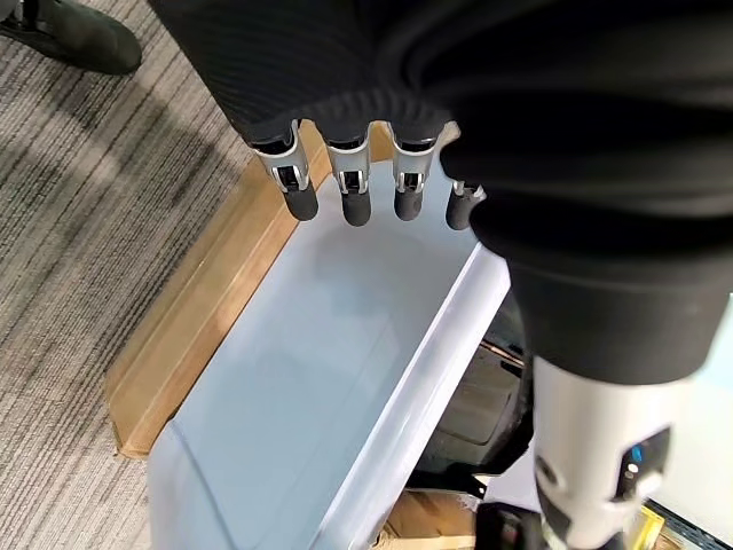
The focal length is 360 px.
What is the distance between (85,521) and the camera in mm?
544

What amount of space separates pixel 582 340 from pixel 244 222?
1.494ft

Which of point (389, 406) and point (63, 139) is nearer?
point (389, 406)

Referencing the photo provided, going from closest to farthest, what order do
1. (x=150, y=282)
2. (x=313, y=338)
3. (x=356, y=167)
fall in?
(x=356, y=167)
(x=313, y=338)
(x=150, y=282)

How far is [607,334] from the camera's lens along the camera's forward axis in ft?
0.188

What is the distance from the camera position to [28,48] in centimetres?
40.0

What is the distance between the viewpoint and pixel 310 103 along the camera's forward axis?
77 mm

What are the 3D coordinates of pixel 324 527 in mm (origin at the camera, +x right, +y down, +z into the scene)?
(-26, 121, 189)

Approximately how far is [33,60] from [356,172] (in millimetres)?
502

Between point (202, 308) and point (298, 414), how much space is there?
0.233 metres

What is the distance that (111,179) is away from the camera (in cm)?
46.5

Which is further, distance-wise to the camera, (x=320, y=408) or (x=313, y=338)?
(x=313, y=338)

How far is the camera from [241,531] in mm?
226

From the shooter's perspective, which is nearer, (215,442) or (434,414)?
(434,414)

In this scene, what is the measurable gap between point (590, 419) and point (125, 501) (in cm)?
72.3

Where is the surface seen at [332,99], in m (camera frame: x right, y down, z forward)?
(-0.009, -0.041, 0.075)

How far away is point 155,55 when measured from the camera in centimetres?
46.0

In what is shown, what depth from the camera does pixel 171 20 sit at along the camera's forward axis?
2.46 inches

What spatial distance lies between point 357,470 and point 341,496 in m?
0.016

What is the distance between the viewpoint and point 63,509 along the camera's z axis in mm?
526

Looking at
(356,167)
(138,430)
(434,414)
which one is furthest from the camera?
(138,430)

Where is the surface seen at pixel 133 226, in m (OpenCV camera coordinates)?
(-0.325, -0.095, 0.487)

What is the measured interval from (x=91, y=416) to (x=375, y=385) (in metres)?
0.517
